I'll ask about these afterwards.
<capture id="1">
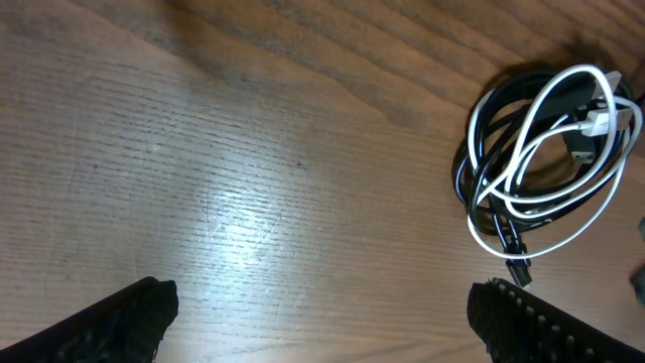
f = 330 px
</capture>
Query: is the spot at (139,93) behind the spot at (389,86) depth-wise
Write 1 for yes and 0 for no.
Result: 0
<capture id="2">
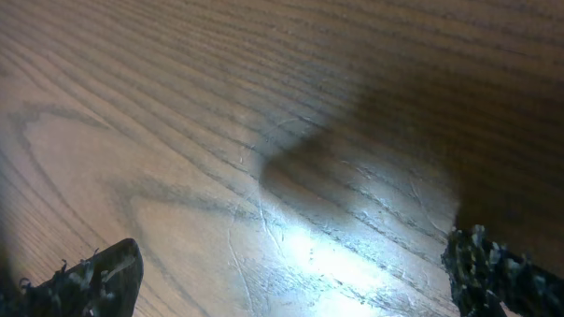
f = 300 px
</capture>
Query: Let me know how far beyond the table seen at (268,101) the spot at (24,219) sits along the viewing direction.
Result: 11.2 cm.
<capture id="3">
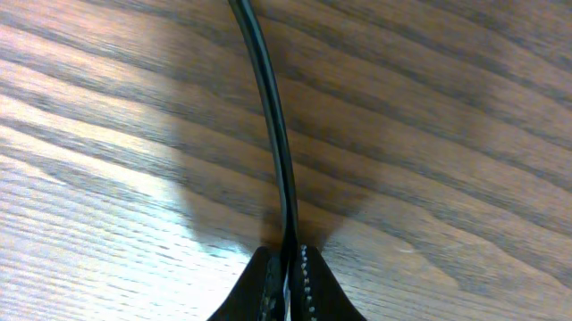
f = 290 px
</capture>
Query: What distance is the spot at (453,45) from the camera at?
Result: Estimated at 7.4 cm.
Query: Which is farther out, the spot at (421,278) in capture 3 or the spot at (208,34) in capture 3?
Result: The spot at (421,278) in capture 3 is deeper.
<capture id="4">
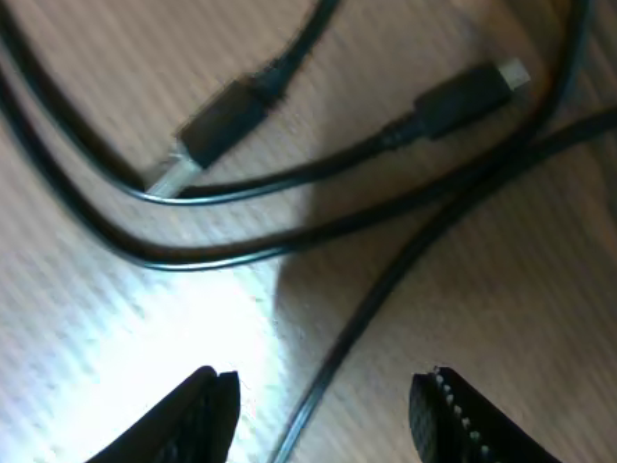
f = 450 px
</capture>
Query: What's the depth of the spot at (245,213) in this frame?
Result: Roughly 12.3 cm from the viewpoint.
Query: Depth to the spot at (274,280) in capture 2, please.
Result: Maybe 13.7 cm.
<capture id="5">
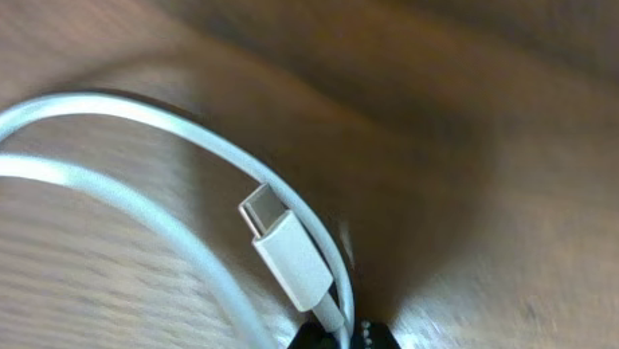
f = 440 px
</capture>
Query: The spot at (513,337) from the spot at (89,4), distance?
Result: My estimate is 10.5 cm.
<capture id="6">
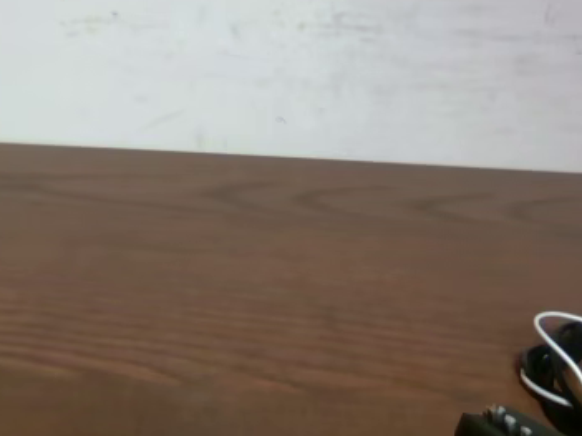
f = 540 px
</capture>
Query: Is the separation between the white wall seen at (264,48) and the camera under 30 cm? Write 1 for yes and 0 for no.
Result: 0
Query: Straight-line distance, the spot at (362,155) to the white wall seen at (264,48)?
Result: approx 16.1 cm
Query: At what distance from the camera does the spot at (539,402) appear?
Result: It's about 33.3 cm away.
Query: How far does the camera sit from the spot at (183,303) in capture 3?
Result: Roughly 10.6 cm.
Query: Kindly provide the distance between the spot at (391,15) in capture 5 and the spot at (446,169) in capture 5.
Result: roughly 2.9 cm
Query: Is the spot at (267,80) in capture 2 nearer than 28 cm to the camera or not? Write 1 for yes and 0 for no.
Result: 1
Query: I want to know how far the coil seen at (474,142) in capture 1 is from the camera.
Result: Approximately 18.0 cm.
